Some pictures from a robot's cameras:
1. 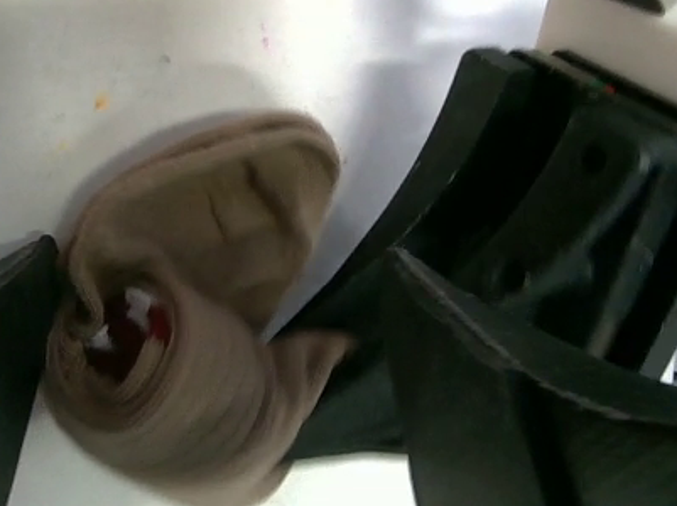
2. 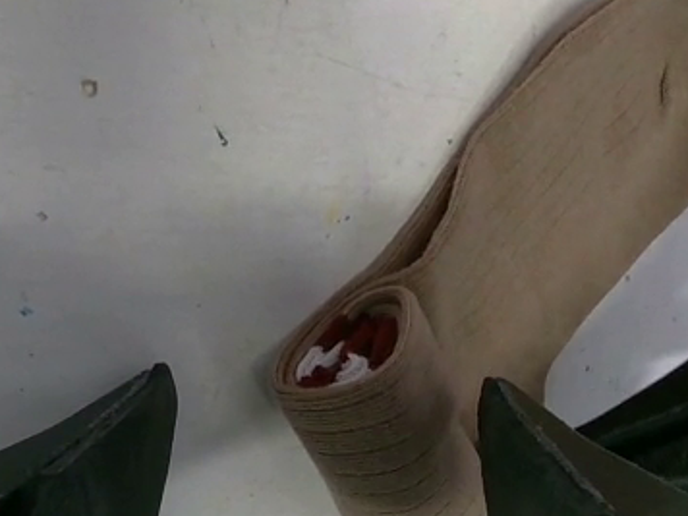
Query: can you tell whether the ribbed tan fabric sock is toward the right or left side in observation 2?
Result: right
